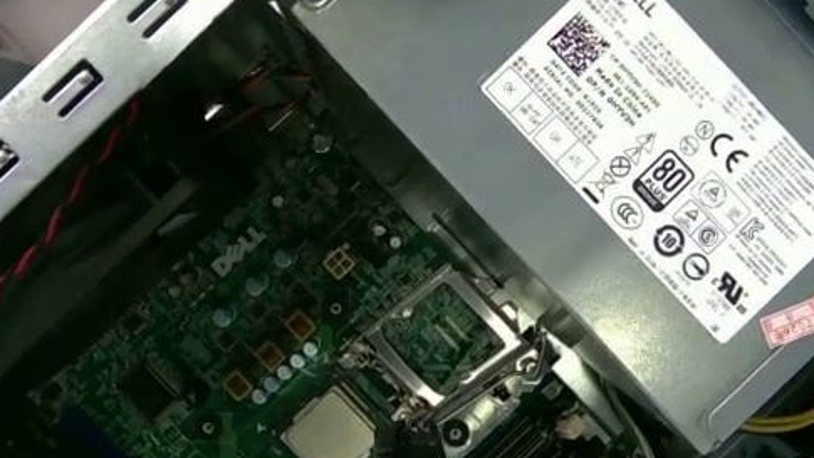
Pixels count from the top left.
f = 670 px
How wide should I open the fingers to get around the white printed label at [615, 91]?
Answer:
approximately 1.6 inches
